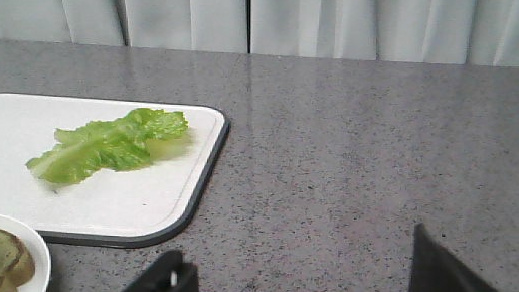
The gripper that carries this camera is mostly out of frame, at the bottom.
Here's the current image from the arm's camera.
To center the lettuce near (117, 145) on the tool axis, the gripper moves 18cm left and 10cm down.
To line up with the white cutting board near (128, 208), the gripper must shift left.
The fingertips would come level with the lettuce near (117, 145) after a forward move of 36cm.
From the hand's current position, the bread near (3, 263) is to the left.
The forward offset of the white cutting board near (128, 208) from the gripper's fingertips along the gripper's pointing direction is 28cm.
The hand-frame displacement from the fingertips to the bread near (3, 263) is 20cm left, 13cm down and 20cm forward.
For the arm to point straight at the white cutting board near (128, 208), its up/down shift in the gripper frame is 13cm down.
